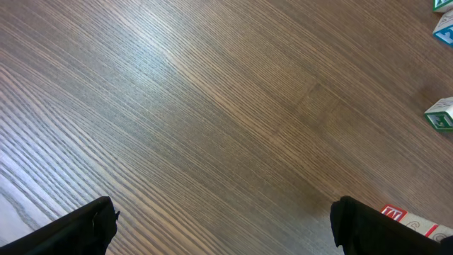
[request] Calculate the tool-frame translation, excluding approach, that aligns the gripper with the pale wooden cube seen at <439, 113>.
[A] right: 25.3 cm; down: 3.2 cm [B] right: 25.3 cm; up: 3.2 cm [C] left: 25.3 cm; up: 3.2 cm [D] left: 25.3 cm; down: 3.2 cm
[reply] A
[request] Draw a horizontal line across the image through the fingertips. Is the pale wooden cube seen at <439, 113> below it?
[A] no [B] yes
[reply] A
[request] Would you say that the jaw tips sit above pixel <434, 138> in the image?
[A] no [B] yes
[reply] A
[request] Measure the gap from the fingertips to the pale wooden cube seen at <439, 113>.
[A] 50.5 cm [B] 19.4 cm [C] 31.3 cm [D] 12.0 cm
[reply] C
